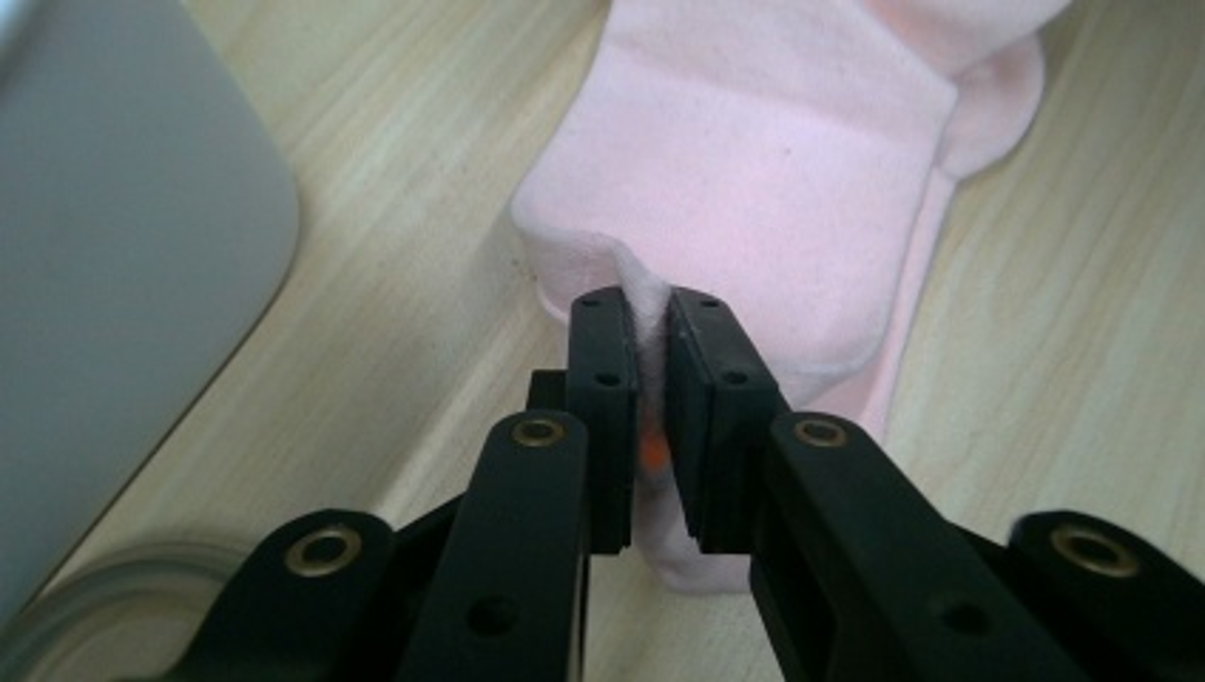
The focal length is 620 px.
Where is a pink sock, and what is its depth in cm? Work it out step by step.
Pixel: (768, 134)
Opposite edges: (589, 77), (941, 209)
Span in pixels = sqrt((941 - 589)^2 + (209 - 77)^2) = 376 px
Physical span ≈ 8.6 cm
Distance = focal length * physical span / span in pixels = 620 * 8.6 / 376 = 14.2 cm
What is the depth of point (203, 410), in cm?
12.6
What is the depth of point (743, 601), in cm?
11.9
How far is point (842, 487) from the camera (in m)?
0.06
